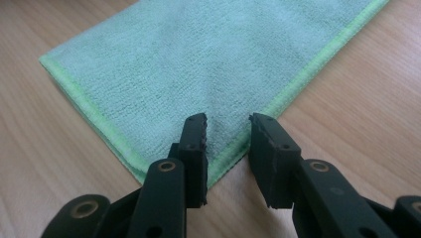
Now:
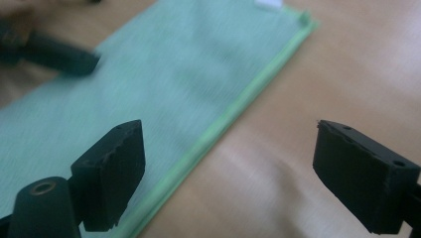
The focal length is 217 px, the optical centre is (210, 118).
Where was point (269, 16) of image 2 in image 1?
out of view
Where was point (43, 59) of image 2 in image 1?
moved
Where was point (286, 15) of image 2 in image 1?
out of view
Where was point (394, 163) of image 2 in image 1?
on the gripper
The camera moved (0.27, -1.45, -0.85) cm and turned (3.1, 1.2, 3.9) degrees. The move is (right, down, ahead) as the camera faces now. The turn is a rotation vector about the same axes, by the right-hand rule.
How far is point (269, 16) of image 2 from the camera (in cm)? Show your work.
Match in image 1: out of view, so can't triangulate
Depth by eye ≈ 18.2 cm
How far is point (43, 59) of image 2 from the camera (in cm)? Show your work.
Match in image 1: it moved, so can't triangulate
Depth by eye ≈ 14.0 cm
